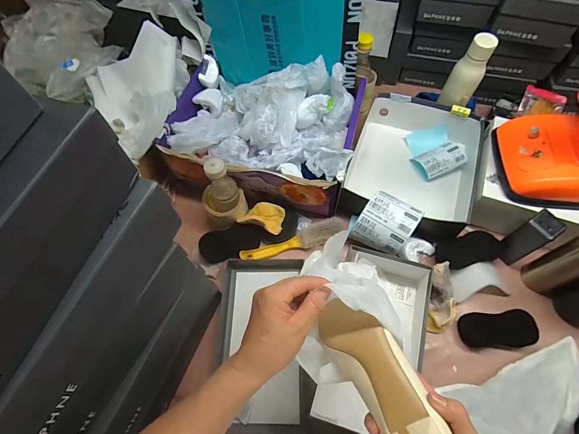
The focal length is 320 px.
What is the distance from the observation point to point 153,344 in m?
0.458

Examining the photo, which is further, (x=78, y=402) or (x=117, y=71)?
(x=117, y=71)

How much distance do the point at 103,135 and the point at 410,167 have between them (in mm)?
689

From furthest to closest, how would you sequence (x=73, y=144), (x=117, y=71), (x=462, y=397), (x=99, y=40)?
(x=99, y=40), (x=117, y=71), (x=462, y=397), (x=73, y=144)

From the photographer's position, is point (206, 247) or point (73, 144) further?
point (206, 247)

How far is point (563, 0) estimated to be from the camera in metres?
0.628

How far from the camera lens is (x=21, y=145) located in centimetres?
26.0

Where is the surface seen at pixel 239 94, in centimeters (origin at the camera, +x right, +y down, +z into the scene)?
(-12.0, -29.1, 76.1)

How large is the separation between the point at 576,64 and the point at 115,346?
3.420 ft

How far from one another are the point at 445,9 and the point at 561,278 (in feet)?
2.032

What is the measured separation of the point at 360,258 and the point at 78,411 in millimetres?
483

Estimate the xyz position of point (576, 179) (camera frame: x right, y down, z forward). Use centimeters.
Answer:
(50.1, -6.6, 56.0)

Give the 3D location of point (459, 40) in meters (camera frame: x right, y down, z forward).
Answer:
(0.416, -0.433, 0.786)

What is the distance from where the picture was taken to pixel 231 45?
765 millimetres

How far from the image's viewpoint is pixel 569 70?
0.739 meters

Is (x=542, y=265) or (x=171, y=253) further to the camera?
(x=542, y=265)

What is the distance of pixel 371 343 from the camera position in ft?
1.171

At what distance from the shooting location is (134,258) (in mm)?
349

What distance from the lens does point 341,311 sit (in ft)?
1.437

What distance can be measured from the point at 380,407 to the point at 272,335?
0.133 metres

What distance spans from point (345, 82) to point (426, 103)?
0.693ft

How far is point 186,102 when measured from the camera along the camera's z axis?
74.7cm

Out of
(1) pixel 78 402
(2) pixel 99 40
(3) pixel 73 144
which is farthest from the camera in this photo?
(2) pixel 99 40
